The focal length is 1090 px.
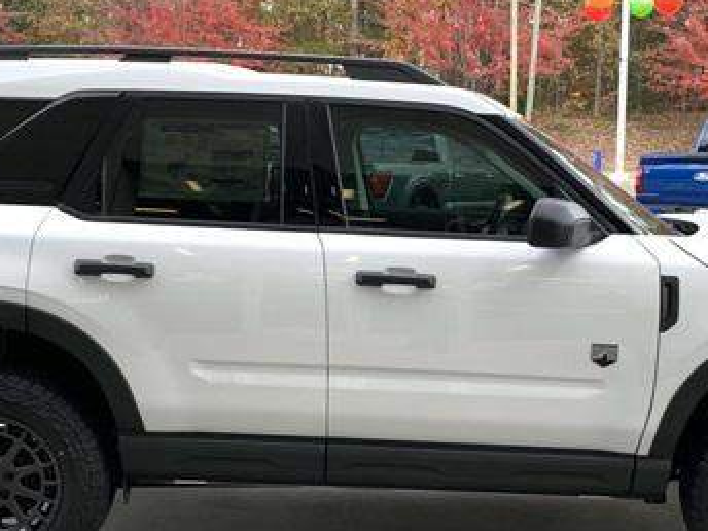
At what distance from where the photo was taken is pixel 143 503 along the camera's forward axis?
4940 millimetres

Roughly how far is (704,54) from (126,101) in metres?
31.9

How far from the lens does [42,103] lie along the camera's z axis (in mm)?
3944

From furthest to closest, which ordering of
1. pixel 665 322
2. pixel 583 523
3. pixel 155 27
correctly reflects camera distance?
1. pixel 155 27
2. pixel 583 523
3. pixel 665 322

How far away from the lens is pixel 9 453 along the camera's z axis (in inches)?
152

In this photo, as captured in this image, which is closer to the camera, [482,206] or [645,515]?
[482,206]

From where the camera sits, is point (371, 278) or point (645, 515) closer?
point (371, 278)

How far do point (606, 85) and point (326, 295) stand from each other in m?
42.9

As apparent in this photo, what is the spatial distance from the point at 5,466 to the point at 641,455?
7.25 ft

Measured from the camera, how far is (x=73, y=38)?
118ft

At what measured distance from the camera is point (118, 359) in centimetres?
380

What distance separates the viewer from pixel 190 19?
29027mm

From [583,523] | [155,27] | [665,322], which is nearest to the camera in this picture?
[665,322]

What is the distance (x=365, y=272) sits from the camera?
3.69 m

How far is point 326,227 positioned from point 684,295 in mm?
1235

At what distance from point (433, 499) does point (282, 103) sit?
206cm

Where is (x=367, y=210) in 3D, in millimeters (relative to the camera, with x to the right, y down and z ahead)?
(47, -189, 3812)

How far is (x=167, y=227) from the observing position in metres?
3.83

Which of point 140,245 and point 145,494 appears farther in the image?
point 145,494

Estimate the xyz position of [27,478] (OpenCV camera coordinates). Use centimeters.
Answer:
(-115, 76, 390)

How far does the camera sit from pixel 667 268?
11.9 ft

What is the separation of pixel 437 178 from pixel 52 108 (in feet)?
4.55

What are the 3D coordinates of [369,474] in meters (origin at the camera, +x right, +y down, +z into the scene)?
(0.05, 0.73, 3.78)
